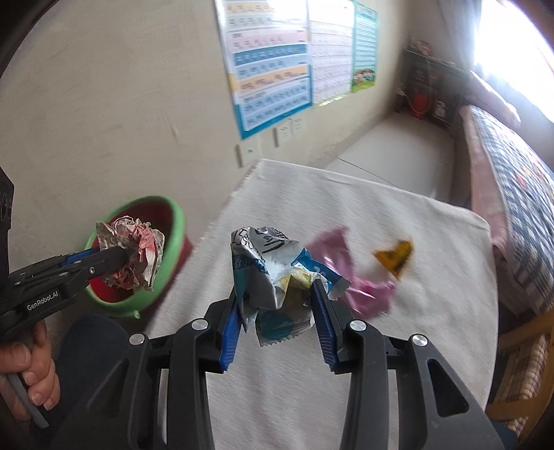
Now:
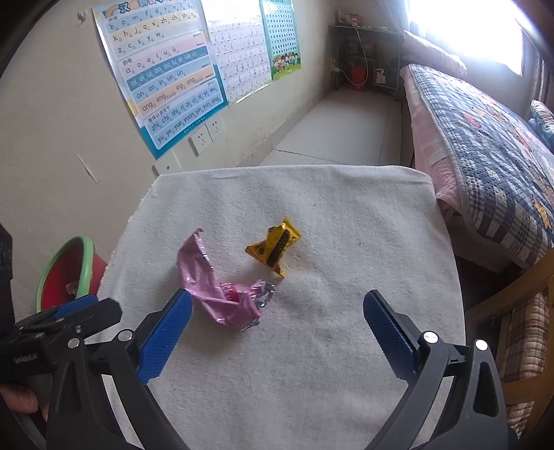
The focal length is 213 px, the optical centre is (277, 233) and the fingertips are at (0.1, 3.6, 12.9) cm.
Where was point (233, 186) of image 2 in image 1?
[348, 192]
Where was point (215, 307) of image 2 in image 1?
[355, 298]
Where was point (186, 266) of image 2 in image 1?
[330, 257]
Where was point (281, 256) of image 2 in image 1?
[404, 265]
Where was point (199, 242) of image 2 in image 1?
[345, 238]
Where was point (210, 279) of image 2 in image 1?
[349, 272]
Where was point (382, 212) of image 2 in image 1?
[457, 244]
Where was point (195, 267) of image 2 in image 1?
[338, 260]
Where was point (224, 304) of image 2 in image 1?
[364, 296]
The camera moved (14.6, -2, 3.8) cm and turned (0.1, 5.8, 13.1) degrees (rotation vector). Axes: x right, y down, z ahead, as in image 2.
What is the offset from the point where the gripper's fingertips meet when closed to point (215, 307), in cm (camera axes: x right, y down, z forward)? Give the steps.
In image 1: (355, 298)
Lens distortion: too large to triangulate
Depth by eye ≈ 20.4 cm
Right of the camera ≈ -6.4 cm
Down from the camera ≈ 7.7 cm
From the fingertips = (right, down, depth) − fingertips = (-6.4, 7.7, 20.4) − (0.1, 3.6, 12.9) = (-6.5, 4.1, 7.5) cm
Between the fingers? no
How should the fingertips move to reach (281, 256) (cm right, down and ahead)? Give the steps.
In image 1: (404, 265)
Lens distortion: too large to triangulate
Depth by eye ≈ 22.3 cm
Right of the camera = (x − centre x) × depth ÷ focal length = (281 − 277) × 22.3 ÷ 213 = 0.4 cm
Down from the camera = (y − centre y) × depth ÷ focal length = (256 − 233) × 22.3 ÷ 213 = 2.4 cm
From the fingertips = (right, down, depth) − fingertips = (0.4, 2.4, 22.3) − (0.1, 3.6, 12.9) = (0.3, -1.2, 9.4) cm
Between the fingers? no
